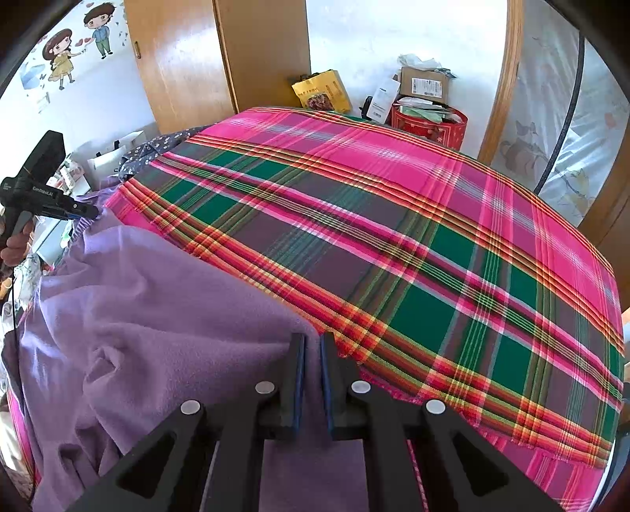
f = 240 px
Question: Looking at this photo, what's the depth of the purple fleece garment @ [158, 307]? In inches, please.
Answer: Approx. 4.9 in.

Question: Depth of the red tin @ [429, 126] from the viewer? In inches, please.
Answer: Approx. 27.0 in.

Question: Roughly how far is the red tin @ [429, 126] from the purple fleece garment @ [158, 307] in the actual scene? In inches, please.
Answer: Approx. 37.7 in.

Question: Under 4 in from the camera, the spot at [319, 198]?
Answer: No.

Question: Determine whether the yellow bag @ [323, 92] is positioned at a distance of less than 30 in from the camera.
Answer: No.

